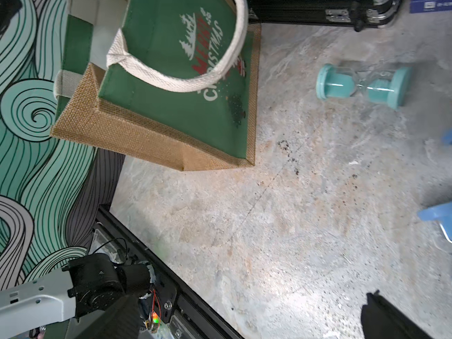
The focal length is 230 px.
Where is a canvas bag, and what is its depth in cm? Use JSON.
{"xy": [191, 131], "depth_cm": 30.4}
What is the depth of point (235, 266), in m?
0.391
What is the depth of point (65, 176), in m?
0.614
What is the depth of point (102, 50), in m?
0.337
